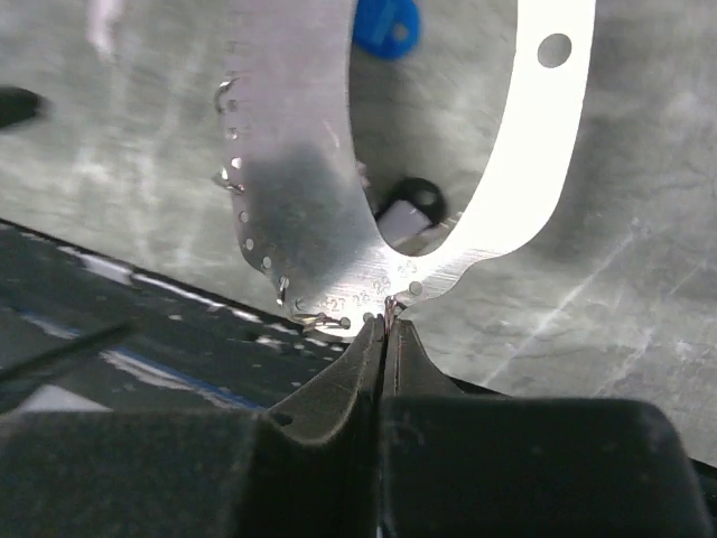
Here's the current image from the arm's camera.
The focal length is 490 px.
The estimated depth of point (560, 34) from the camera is 117 mm.
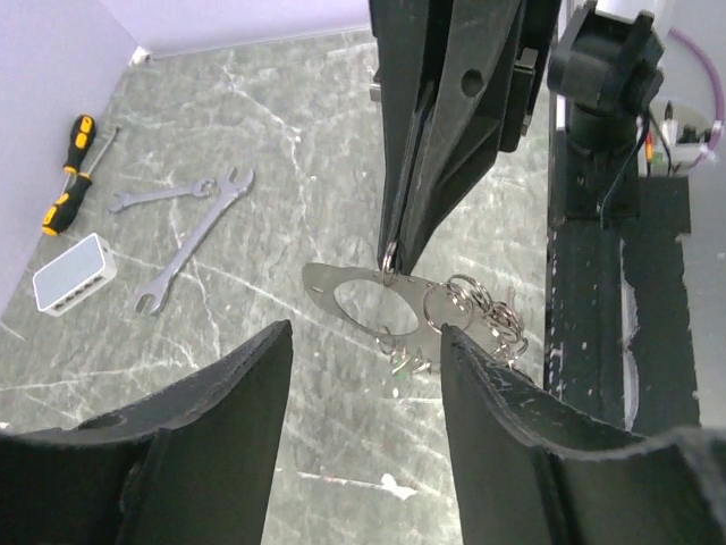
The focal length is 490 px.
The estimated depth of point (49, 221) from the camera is 700 mm.
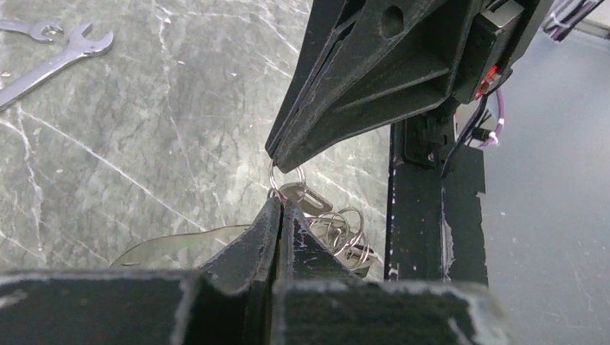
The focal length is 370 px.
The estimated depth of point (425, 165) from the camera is 462 mm.
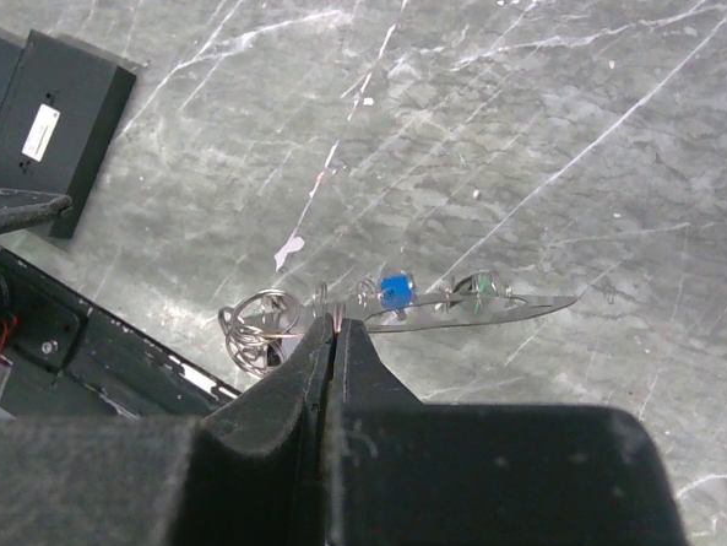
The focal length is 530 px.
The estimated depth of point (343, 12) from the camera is 420 mm.
